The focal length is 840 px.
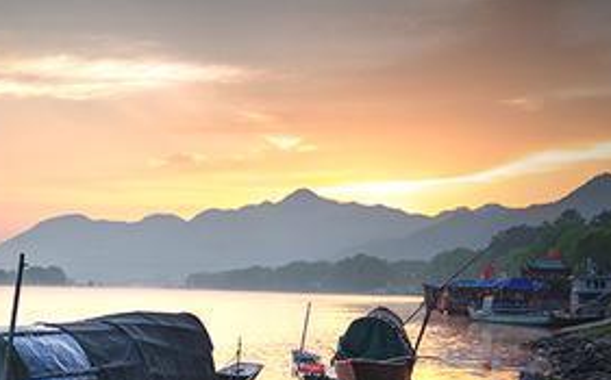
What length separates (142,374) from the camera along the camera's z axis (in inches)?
1092

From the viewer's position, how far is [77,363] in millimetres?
25258

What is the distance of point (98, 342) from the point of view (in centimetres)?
2682

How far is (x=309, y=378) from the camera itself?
47174 millimetres

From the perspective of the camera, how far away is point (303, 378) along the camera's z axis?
48.0 m

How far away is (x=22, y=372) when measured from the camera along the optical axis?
23.1m

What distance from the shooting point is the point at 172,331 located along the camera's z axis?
100 ft

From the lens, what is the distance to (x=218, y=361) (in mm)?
67641

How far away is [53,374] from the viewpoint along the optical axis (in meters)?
24.0
